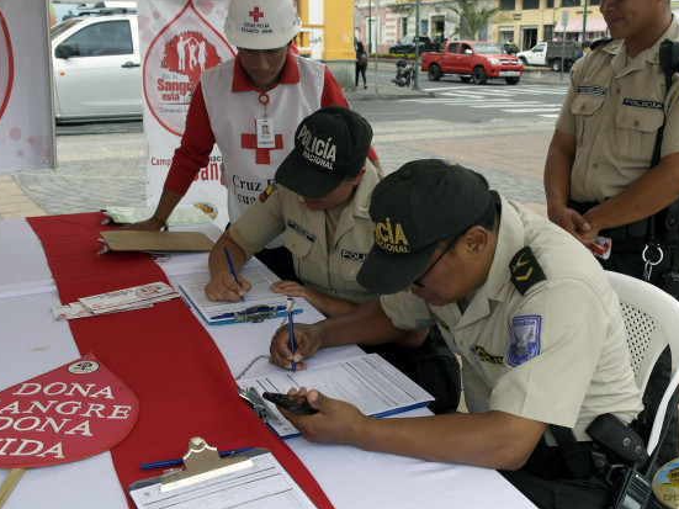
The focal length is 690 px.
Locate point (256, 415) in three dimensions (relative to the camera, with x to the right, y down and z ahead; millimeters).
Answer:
(-150, 294, 1281)

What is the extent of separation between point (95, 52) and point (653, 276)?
839 cm

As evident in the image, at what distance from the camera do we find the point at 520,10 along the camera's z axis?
110ft

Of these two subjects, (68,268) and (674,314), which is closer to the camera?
(674,314)

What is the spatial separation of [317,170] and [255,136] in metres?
0.70

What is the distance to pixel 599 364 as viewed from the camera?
1245 mm

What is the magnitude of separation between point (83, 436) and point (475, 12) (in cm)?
3328

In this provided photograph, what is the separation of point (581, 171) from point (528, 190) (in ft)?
13.0

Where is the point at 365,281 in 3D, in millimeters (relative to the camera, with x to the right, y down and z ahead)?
(45, 47, 1201)

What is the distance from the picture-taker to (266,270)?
2.19 m

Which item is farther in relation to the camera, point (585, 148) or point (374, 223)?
point (585, 148)

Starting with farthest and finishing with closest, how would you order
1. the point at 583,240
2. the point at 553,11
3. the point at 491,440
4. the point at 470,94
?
the point at 553,11 > the point at 470,94 > the point at 583,240 > the point at 491,440

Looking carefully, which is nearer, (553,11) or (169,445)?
(169,445)

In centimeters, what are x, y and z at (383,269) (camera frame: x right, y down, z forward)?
(8, 2, 118)

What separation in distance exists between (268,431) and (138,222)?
149cm

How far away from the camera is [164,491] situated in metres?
1.05

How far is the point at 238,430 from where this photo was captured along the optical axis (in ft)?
4.06

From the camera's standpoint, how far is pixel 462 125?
10.7 m

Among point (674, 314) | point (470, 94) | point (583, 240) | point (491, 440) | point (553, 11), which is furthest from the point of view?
point (553, 11)

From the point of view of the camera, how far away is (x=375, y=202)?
1.20 m

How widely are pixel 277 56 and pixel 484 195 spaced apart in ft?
4.18

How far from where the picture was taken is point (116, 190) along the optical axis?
5939 mm

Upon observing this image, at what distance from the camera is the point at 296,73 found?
7.73 ft
